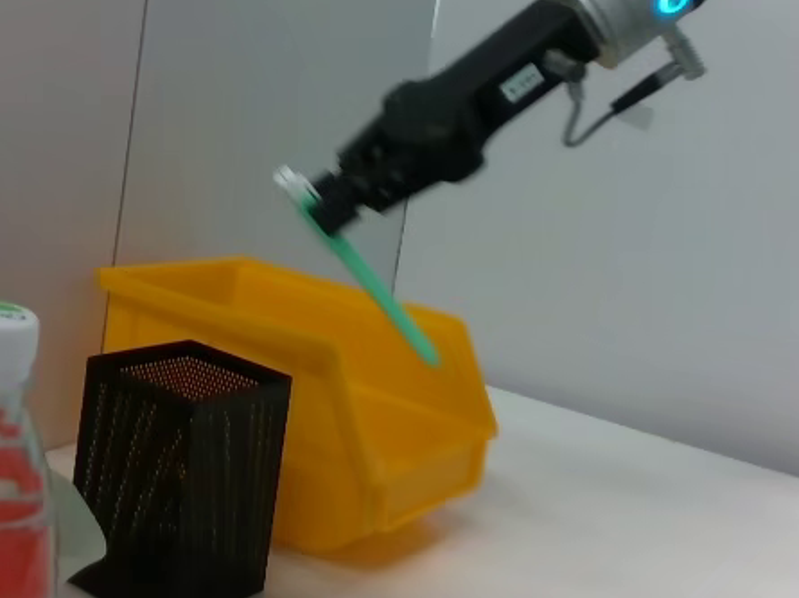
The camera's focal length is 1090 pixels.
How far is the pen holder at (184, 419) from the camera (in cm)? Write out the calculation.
Physical span ≈ 9.6 cm
Edge pixels: (76, 466), (276, 491)
Span in pixels = √((276 − 76)² + (491 − 466)²) = 202 px
Distance from the camera = focal length × physical span ÷ span in pixels = 1090 × 9.6 ÷ 202 = 51.8 cm
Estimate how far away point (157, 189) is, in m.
0.731
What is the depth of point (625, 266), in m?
0.977
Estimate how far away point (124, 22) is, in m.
0.677
